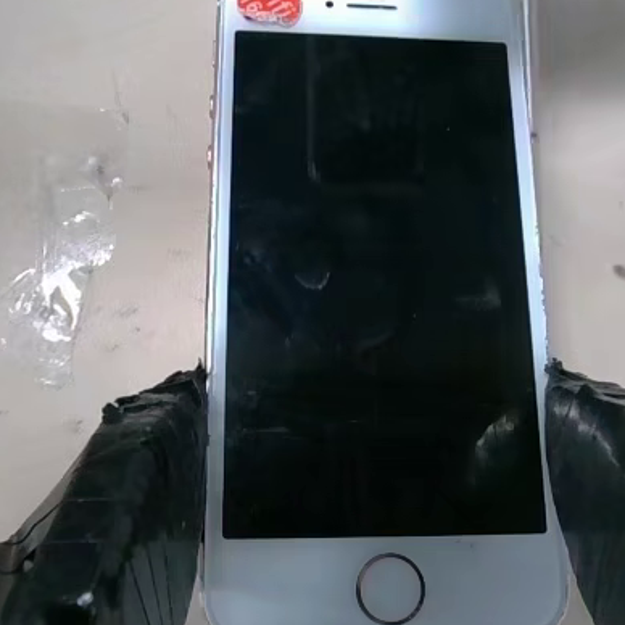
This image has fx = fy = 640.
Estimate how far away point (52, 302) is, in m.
0.12
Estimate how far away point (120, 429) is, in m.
0.08
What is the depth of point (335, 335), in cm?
10.2
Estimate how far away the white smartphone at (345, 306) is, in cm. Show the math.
Real span ≈ 5.5 cm
Opposite edges: (208, 306), (542, 306)
Apparent span = 542 − 208 = 334 px
Distance from the camera = focal length × real span ÷ apparent span = 640 × 5.5 ÷ 334 = 10.5 cm
